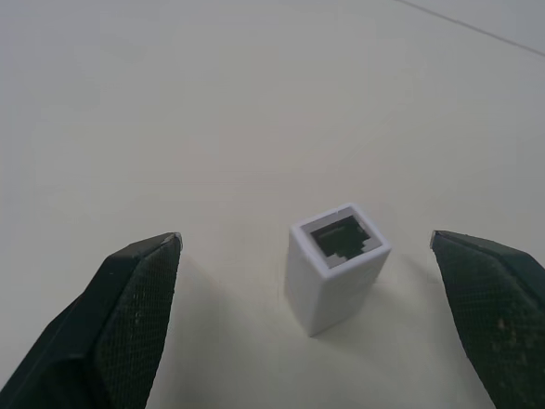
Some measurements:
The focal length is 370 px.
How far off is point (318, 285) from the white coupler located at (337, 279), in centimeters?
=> 0.5cm
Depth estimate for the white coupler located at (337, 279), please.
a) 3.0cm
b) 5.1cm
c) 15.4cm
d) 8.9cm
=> d)
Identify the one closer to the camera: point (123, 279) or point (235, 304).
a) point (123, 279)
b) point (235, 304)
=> a)
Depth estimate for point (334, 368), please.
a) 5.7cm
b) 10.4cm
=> b)
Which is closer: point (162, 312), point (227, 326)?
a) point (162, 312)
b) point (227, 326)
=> a)
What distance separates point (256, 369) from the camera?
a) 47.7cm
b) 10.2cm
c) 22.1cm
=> b)
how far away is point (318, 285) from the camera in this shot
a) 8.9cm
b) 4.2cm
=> a)
